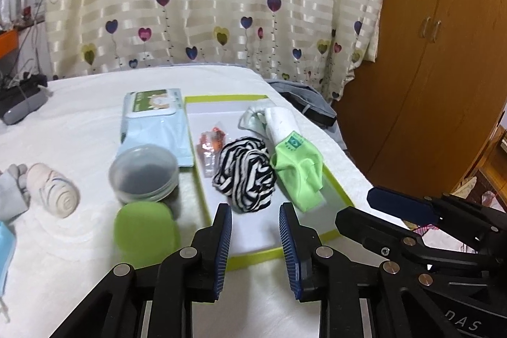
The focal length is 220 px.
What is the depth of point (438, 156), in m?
0.661
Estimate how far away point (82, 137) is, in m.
0.281
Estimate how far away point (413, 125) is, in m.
0.753
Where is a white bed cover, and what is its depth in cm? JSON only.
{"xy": [257, 331], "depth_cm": 14.1}
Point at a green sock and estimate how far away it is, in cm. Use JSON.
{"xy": [297, 163], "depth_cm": 25.9}
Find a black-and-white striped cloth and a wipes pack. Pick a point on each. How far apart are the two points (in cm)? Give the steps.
Black-and-white striped cloth: pixel (245, 177), depth ~ 22.6 cm
Wipes pack: pixel (155, 115), depth ~ 23.9 cm
Gap in the image plane ~ 12.6 cm
Depth gap = 23.9 - 22.6 = 1.3 cm
Total distance = sqrt(gap in the image plane**2 + depth gap**2) = sqrt(12.6**2 + 1.3**2) = 12.7 cm
